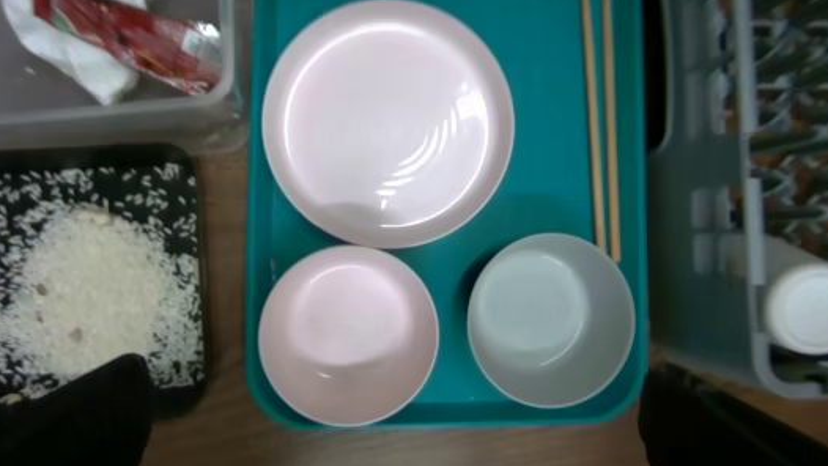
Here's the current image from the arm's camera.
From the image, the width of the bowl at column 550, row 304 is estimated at 12 centimetres.
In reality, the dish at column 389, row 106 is 18 centimetres wide.
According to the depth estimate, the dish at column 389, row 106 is 39 centimetres from the camera.
